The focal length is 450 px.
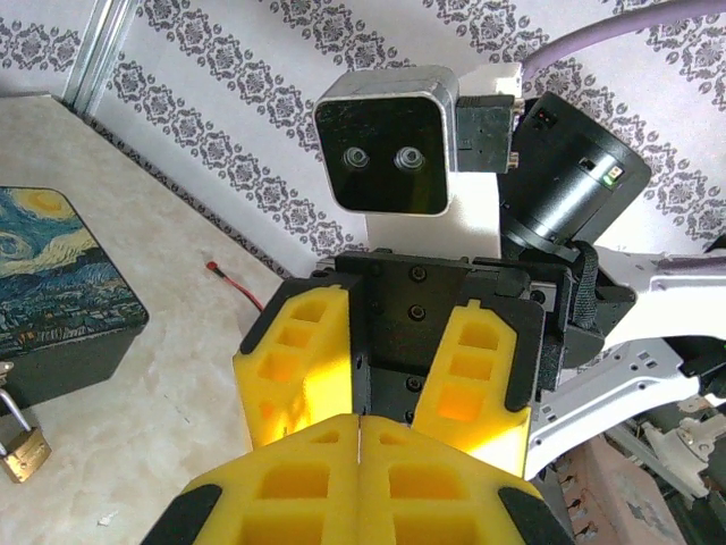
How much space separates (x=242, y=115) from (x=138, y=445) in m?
0.53

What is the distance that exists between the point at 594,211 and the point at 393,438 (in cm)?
18.2

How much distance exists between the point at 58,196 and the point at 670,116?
75.3 cm

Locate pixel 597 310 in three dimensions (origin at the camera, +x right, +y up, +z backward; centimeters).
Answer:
(14.2, -2.0, -26.1)

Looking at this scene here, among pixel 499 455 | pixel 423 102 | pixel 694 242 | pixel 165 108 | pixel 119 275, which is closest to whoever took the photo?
pixel 499 455

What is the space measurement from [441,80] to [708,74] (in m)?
0.66

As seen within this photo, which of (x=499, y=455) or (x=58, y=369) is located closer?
(x=499, y=455)

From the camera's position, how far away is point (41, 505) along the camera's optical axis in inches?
12.62

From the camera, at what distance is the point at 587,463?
0.77 m

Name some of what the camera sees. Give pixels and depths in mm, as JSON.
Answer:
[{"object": "starry-night tin", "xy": [57, 295], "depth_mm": 351}, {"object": "brass padlock", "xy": [23, 451], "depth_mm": 318}]

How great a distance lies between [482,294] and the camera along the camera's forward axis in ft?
0.45

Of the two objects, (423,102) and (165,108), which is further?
(165,108)

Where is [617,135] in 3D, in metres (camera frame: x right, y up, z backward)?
(0.370, 0.198, -0.624)

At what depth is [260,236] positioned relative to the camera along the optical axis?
31.31 inches

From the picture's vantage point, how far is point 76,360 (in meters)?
0.35

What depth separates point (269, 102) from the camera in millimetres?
705

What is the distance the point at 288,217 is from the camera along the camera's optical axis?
771 millimetres

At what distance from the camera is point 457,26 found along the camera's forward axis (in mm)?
611
